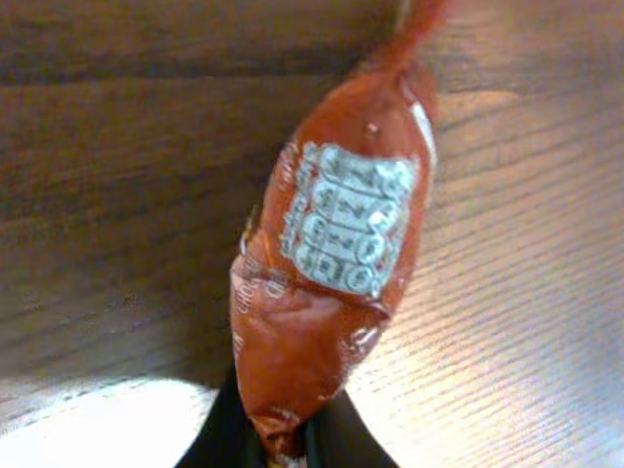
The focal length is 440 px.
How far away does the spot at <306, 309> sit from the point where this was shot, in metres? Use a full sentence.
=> The distance between the lens and the spot at <306, 309> is 0.069 m.
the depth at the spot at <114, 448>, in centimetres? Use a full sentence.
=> The spot at <114, 448> sits 8.9 cm from the camera.
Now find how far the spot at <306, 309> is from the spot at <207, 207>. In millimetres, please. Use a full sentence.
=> The distance of the spot at <207, 207> from the spot at <306, 309> is about 27 mm.
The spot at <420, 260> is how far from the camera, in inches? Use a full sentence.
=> The camera is separated from the spot at <420, 260> by 4.3 in.
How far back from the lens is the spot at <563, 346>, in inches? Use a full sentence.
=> The estimated depth of the spot at <563, 346> from the camera is 6.0 in.
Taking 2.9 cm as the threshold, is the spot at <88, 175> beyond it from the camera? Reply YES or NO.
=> YES
